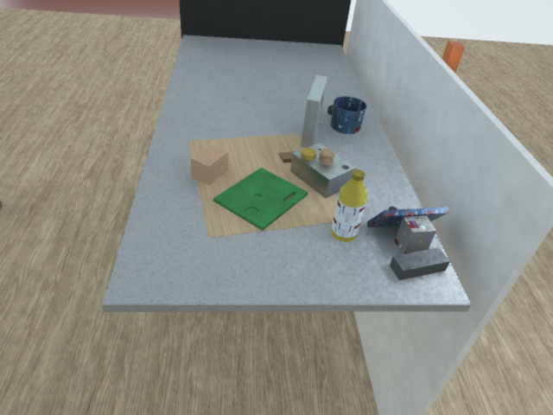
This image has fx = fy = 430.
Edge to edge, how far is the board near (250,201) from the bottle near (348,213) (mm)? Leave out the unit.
128
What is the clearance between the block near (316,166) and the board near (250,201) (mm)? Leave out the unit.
32
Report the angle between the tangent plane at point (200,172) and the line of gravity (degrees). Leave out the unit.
0
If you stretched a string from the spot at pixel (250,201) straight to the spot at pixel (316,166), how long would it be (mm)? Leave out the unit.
222
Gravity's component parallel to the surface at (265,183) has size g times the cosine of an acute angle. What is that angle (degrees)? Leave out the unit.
90
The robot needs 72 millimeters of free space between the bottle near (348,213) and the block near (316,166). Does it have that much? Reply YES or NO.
YES
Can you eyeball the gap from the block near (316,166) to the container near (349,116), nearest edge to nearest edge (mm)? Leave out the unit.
217
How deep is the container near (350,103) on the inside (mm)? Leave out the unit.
87
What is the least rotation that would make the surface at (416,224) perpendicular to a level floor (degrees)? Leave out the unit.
90
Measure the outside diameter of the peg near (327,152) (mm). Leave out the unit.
44
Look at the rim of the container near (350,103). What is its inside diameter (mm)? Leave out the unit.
115
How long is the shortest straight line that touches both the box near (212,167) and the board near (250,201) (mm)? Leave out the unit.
57
